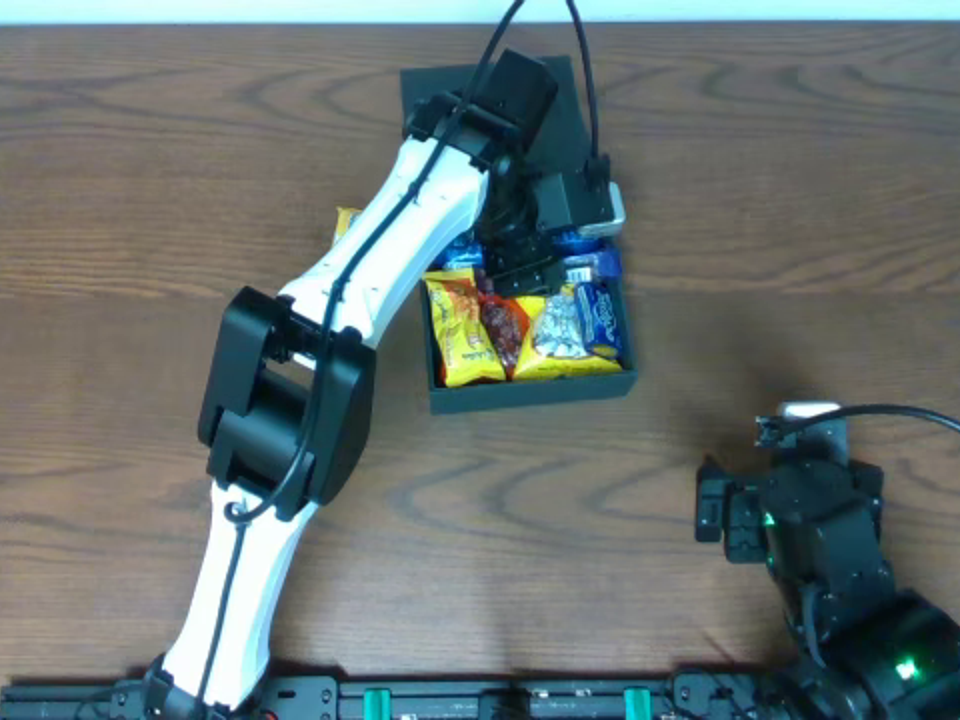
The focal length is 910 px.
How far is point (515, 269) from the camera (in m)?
0.81
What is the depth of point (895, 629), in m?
0.55
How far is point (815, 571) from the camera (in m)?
0.58
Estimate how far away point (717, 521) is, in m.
0.72
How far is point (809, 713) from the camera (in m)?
0.68
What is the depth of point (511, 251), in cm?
81.3
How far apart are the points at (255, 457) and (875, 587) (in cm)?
39.6
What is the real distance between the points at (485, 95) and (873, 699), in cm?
49.7
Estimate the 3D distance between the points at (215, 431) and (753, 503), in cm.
39.6
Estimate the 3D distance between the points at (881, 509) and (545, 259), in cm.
33.8
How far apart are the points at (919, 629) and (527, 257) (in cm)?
42.3
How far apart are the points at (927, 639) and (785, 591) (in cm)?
10.6
